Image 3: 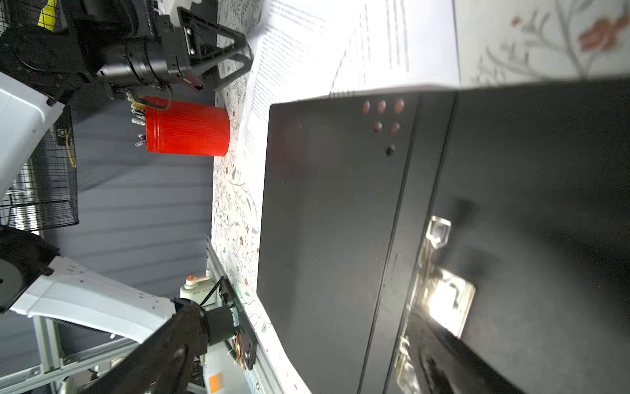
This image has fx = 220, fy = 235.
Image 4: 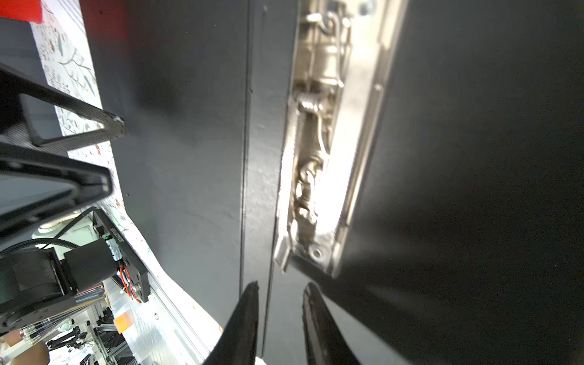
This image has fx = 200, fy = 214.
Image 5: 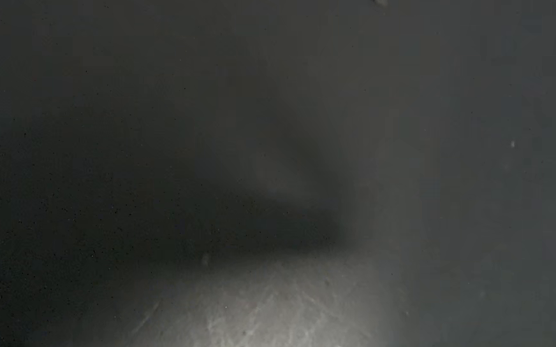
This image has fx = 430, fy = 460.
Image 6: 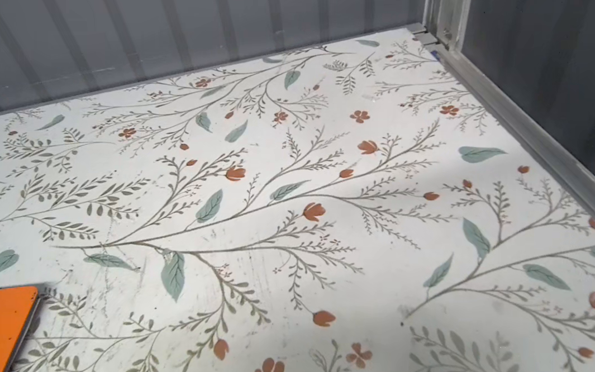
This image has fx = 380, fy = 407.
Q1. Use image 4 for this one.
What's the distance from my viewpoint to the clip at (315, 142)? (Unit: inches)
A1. Roughly 3.1 in.

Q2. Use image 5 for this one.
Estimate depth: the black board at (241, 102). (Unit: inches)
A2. It's about 4.1 in away.

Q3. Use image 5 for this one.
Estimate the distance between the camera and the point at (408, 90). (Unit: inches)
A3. Around 4.9 in.

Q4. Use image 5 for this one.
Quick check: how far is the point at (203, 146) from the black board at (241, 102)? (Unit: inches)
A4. Roughly 0.5 in in a straight line.

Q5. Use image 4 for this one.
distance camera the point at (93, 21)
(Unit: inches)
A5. About 7.1 in from the camera.

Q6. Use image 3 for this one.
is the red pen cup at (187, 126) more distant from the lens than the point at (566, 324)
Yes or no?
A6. yes

